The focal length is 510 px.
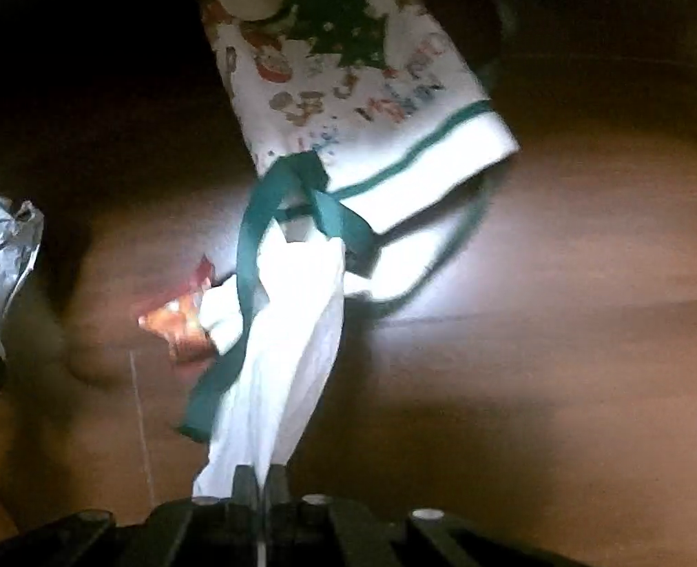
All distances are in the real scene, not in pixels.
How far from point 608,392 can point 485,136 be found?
14.7cm

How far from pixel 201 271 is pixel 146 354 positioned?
0.198 ft

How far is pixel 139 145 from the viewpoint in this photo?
29.0 centimetres

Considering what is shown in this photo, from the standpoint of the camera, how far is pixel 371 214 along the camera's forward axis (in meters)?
0.239

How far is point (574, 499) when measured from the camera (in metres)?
0.248

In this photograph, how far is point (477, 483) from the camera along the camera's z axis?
25.4cm

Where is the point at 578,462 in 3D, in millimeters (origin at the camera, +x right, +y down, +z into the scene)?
(129, 91, 249)

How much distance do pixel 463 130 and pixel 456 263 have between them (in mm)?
70

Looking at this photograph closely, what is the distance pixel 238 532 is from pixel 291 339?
67 millimetres

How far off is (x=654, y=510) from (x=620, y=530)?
24 millimetres

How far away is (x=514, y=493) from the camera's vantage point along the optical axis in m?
0.252

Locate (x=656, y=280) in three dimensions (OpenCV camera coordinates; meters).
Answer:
(0.174, -0.008, 0.251)

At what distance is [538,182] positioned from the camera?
10.23 inches

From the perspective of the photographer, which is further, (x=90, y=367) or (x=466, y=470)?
(x=90, y=367)

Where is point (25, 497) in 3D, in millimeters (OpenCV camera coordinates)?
(-224, 147, 287)

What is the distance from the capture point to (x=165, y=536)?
2.91 inches

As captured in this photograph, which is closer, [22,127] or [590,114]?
[590,114]

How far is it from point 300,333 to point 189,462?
171mm

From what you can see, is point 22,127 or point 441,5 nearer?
point 441,5

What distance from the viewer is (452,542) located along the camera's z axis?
0.078m

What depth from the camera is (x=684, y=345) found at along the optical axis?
246 millimetres
